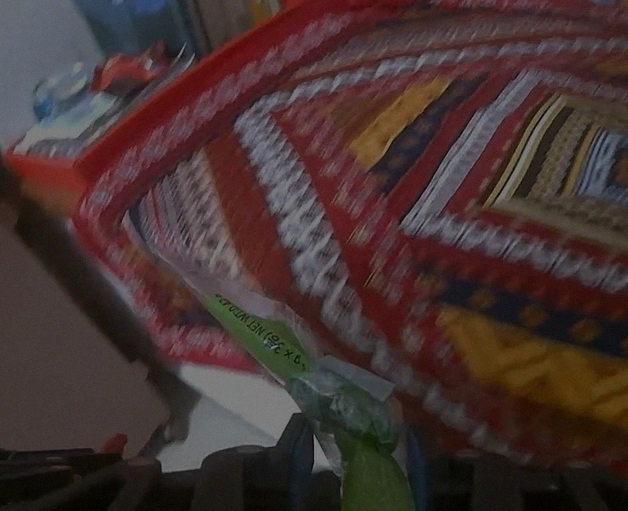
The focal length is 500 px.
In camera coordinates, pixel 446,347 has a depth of 28 cm.
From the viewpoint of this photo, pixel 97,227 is 48 cm away.
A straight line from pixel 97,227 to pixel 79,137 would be 18 cm long.
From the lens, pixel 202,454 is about 102 cm away.
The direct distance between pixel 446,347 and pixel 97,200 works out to 38 cm.
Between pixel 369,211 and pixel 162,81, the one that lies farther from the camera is pixel 162,81.
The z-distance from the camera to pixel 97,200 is 49 cm.
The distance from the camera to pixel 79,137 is 58 cm.
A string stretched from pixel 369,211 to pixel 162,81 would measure 39 cm.
